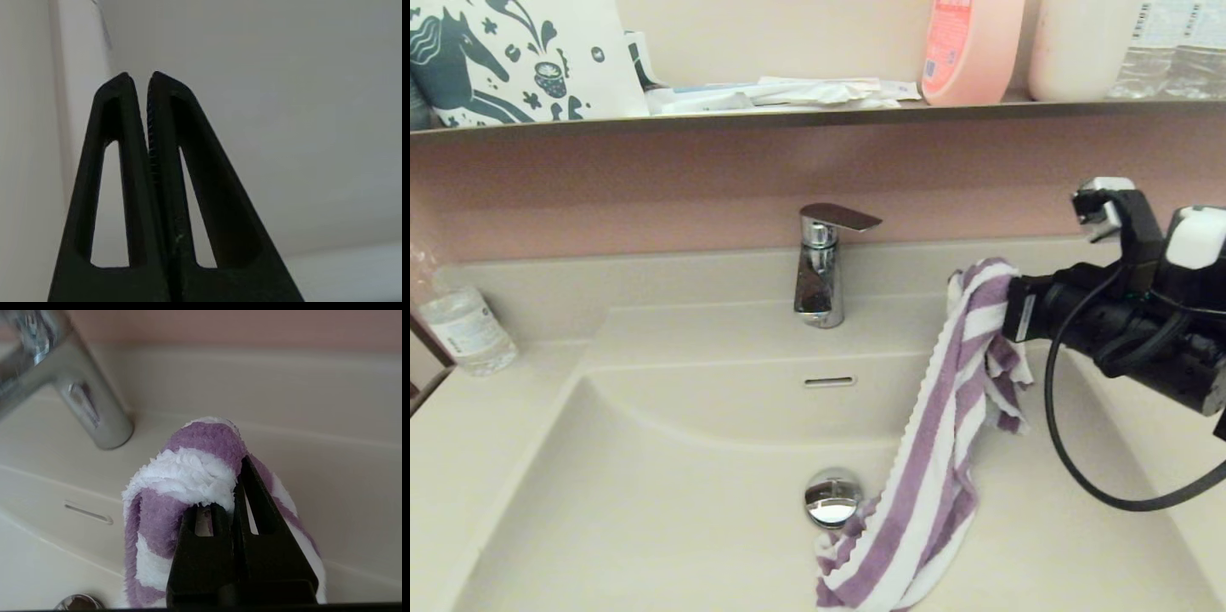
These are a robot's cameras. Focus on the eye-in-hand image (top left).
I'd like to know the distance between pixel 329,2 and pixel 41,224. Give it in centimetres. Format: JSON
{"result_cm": 25.8}
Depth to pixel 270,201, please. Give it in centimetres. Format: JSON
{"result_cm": 30.5}
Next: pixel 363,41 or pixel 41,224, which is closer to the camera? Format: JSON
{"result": "pixel 41,224"}
